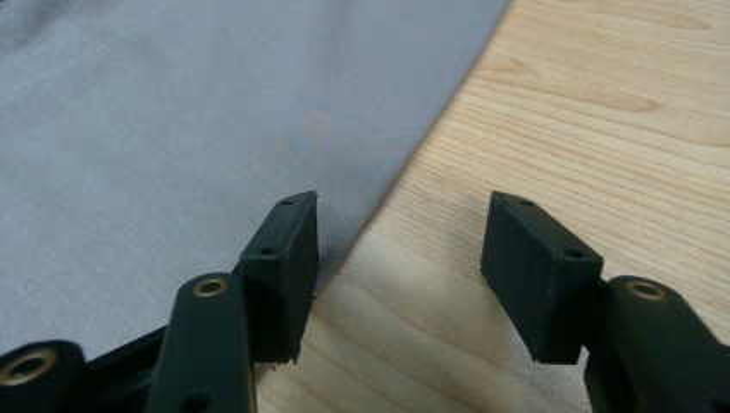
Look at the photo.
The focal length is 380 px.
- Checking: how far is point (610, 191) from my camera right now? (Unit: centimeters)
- About 12.0 centimeters from the camera.
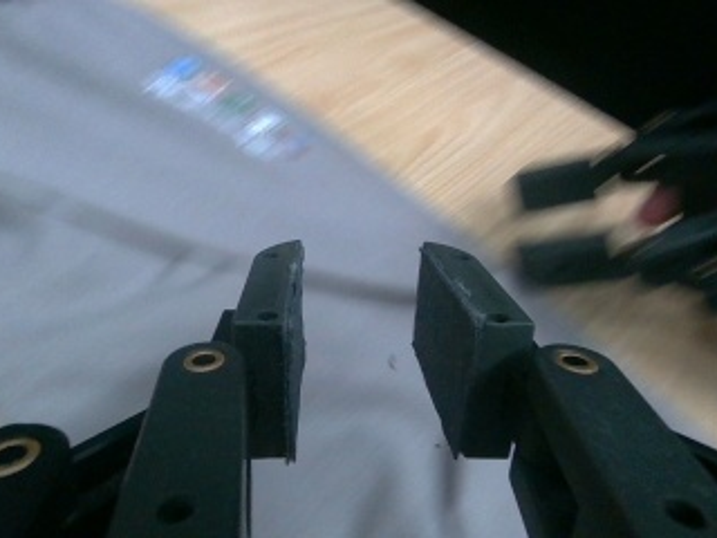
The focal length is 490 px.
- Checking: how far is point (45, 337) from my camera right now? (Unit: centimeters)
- About 17.7 centimeters from the camera.
